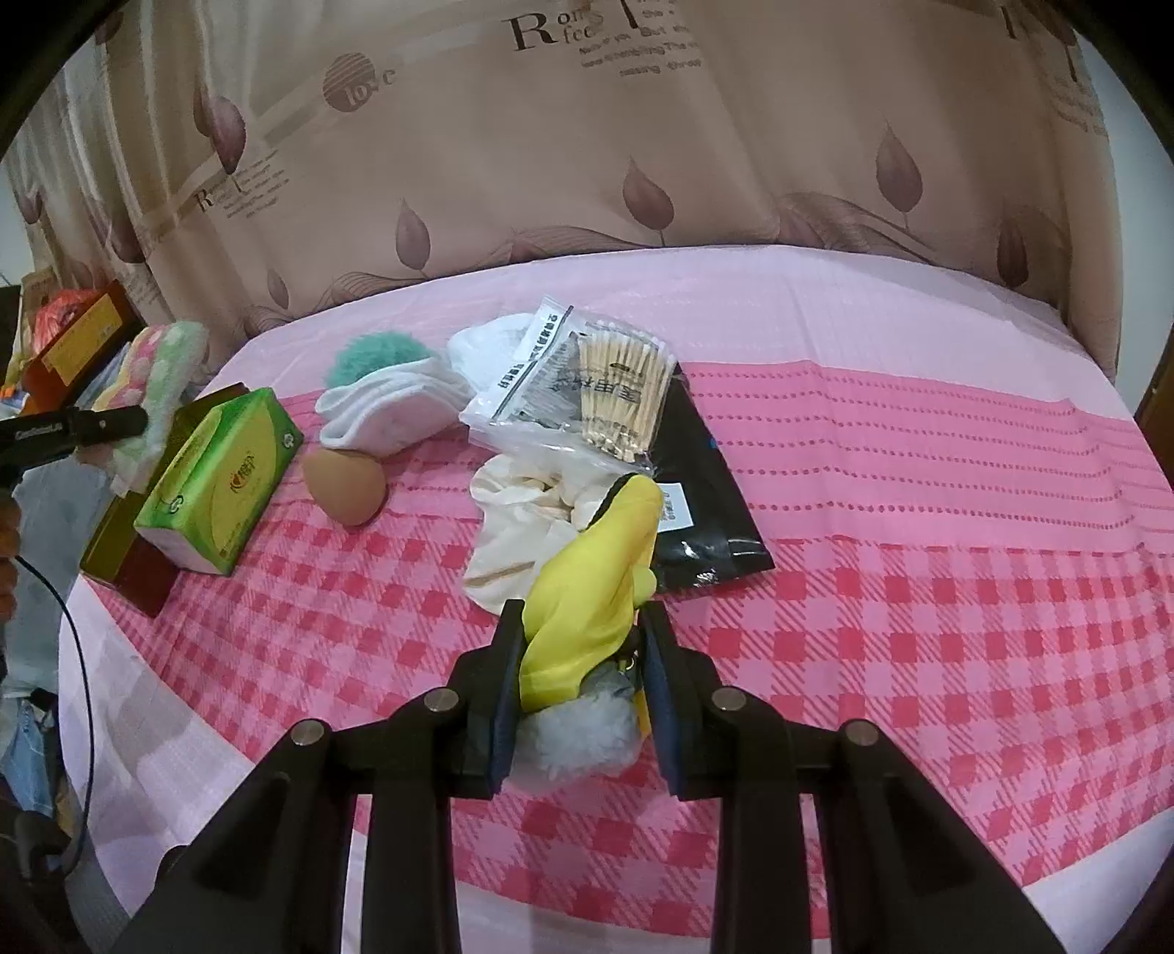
Q: Which way would a fan aimed from the yellow plush toy at the beige ball push the air, left or right as seen by the camera?
A: left
Q: To start with the leftmost of the two items in the image, which should the arm pick up, the beige ball or the yellow plush toy?
A: the beige ball
Q: If the beige ball and the yellow plush toy were lined up directly in front of the lens without changing how far each is from it, which would be at least partly hidden, the beige ball or the yellow plush toy?
A: the beige ball
Q: Right or left: which direction should I push the green tissue pack to widen its gap from the photo's centre line?
A: left
